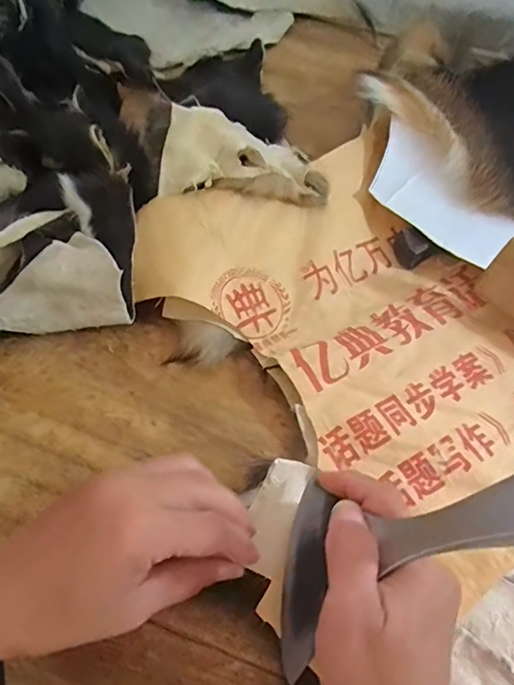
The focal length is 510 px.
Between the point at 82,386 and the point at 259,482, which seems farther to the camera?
the point at 82,386

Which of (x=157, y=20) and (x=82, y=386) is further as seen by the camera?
(x=157, y=20)

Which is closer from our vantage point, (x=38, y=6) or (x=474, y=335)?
(x=474, y=335)

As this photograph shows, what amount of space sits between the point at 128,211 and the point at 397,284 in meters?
0.20

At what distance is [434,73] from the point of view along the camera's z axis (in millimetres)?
430

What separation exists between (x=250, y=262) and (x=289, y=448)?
0.426 feet

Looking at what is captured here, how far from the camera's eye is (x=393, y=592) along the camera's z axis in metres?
0.20

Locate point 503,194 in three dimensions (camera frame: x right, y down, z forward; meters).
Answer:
(0.188, -0.113, 0.387)

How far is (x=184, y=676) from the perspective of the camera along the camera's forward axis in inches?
10.16

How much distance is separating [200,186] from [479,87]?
0.839 ft

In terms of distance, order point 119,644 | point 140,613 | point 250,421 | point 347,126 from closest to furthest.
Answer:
point 140,613, point 119,644, point 250,421, point 347,126

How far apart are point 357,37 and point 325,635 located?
0.54m

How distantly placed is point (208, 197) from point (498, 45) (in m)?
0.36

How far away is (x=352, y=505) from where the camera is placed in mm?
242

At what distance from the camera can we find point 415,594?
20.5cm

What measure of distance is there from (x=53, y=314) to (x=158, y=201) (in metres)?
0.10

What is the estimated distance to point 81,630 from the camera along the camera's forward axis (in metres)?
0.21

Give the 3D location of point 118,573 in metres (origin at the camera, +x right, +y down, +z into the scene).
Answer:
(-0.057, 0.095, 0.207)

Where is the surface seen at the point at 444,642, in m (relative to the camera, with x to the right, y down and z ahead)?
(0.079, 0.126, 0.214)

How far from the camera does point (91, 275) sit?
1.058 feet

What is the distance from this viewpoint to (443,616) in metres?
0.21

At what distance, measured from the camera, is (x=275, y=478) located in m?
0.30

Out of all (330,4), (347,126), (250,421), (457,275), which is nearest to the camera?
(250,421)
